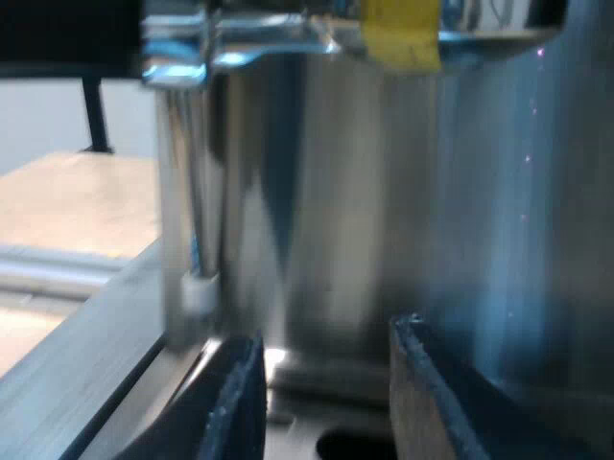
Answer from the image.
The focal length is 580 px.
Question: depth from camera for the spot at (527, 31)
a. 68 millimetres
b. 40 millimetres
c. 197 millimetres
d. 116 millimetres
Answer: d

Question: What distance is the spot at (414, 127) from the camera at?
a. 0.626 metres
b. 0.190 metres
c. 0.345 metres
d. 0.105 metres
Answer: b

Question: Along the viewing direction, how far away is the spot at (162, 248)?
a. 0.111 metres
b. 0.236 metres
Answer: b

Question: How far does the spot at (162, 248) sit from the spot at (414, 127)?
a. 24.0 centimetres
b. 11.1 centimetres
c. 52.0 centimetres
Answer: b

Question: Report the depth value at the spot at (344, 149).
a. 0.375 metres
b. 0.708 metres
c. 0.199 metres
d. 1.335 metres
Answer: c

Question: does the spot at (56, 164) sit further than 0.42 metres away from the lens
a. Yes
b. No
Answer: a

